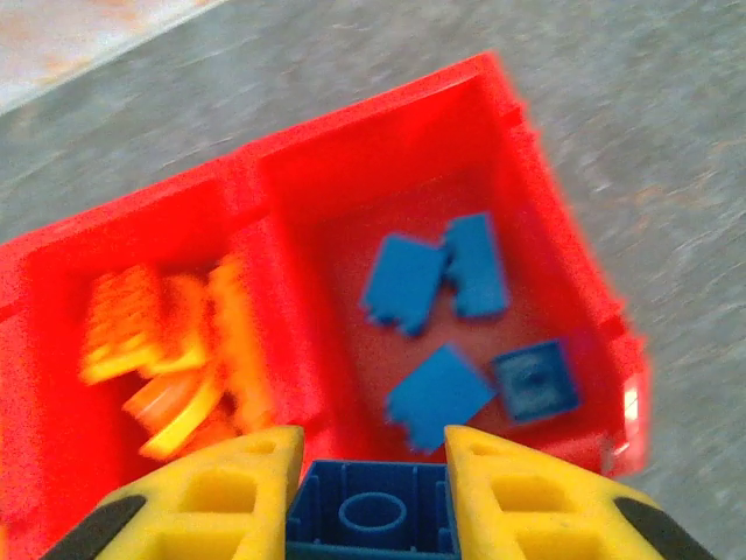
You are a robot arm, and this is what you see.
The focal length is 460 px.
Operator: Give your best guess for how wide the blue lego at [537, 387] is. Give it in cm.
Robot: Approx. 3.1 centimeters.
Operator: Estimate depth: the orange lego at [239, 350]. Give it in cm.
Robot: Approx. 21.0 centimeters.
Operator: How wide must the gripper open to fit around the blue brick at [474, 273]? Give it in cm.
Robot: Approx. 2.6 centimeters.
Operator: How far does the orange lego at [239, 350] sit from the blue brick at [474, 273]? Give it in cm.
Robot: Approx. 11.6 centimeters.
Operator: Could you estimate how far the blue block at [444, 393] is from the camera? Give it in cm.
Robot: Approx. 20.3 centimeters.
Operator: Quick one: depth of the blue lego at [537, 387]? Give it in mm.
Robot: Approx. 206 millimeters.
